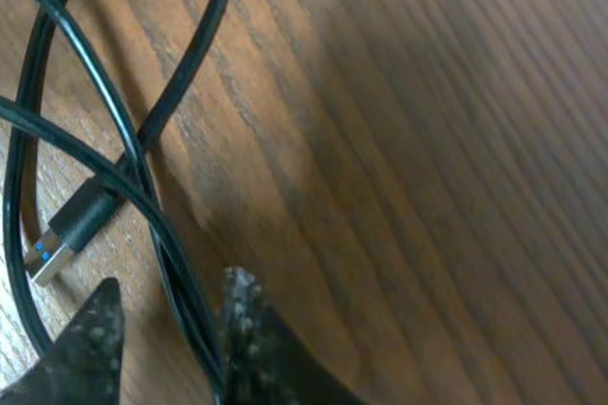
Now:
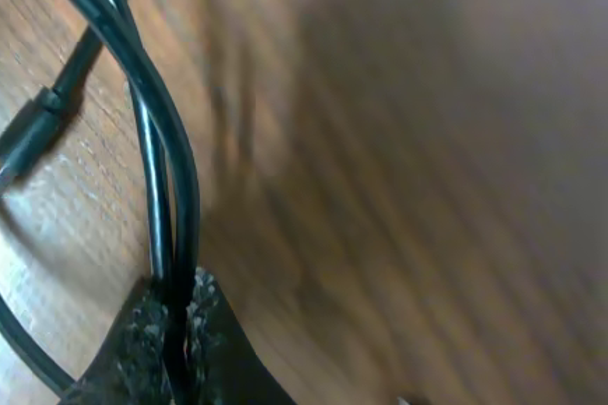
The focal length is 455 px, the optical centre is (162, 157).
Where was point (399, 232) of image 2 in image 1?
[457, 318]
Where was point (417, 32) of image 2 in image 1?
[473, 115]
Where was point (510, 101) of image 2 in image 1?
[569, 185]
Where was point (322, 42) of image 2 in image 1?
[379, 123]
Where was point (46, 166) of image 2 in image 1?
[104, 242]
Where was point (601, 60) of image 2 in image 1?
out of view
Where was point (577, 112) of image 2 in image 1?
out of view
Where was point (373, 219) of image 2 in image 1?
[431, 304]
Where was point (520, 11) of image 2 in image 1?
[576, 96]
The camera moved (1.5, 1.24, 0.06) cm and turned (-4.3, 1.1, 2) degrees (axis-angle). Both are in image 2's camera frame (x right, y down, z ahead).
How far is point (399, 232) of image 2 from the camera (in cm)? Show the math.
In image 1: (457, 318)
Lens distortion: small
With the camera's turn undone = (457, 318) rotated by (4.3, -1.1, -2) degrees = (443, 269)
Shift in x = 443 - 399 = 44 px
Pixels from centre = 443 - 162 = 281 px
Depth = (focal length * move right - pixels from centre * move ahead) / shift = (455 * 1.5 - 281 * 0.06) / 44 = (682.5 - 16.86) / 44 = 665.64 / 44 = 15.1 cm
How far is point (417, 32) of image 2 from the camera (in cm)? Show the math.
In image 1: (473, 115)
Lens distortion: small
With the camera's turn undone = (473, 115) rotated by (4.3, -1.1, -2) degrees = (461, 70)
Shift in x = 461 - 417 = 44 px
Pixels from centre = 461 - 162 = 299 px
Depth = (focal length * move right - pixels from centre * move ahead) / shift = (455 * 1.5 - 299 * 0.06) / 44 = (682.5 - 17.94) / 44 = 664.56 / 44 = 15.1 cm
